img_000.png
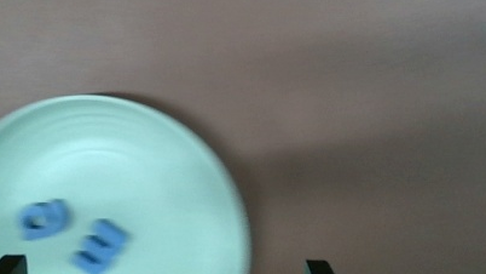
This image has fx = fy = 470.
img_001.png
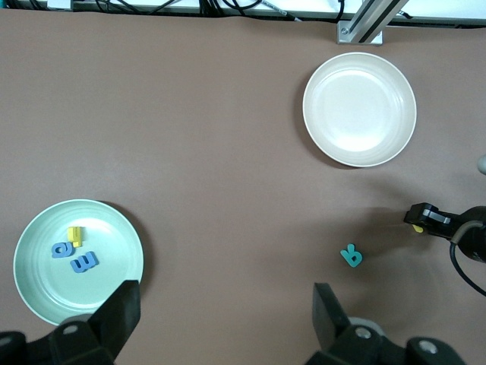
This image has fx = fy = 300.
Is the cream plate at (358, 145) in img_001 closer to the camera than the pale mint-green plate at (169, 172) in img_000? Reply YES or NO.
NO
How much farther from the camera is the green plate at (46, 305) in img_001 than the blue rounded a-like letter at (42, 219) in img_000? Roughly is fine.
14 centimeters
